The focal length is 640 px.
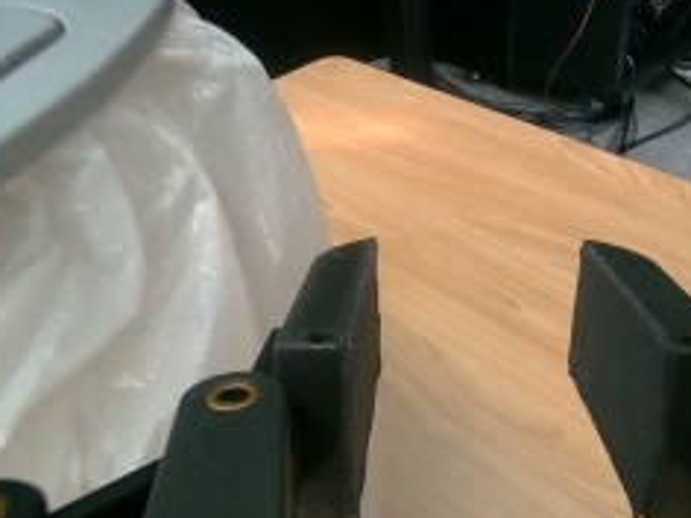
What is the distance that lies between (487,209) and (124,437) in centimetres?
39.0

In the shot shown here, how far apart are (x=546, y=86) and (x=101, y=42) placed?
173.4 centimetres

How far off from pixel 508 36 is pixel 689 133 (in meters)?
0.54

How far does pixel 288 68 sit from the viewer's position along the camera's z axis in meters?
1.57

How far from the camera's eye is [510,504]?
291 mm

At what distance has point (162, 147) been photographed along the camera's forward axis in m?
0.13

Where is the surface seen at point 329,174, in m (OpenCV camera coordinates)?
(-0.012, -0.071, 0.535)

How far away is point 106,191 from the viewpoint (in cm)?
11.4

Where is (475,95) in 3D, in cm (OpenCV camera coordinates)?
(36.3, -45.2, 173.0)

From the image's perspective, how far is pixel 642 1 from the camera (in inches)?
62.36

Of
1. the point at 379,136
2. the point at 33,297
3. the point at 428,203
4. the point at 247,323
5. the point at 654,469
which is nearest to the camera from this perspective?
the point at 654,469

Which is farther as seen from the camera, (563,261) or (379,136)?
(379,136)

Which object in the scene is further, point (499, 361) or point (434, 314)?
point (434, 314)

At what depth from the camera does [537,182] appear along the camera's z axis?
48.5cm

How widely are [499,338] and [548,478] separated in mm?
94

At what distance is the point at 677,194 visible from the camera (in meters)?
0.45

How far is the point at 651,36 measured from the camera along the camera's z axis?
5.548 feet

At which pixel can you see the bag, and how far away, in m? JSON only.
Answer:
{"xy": [89, 282], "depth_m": 0.113}
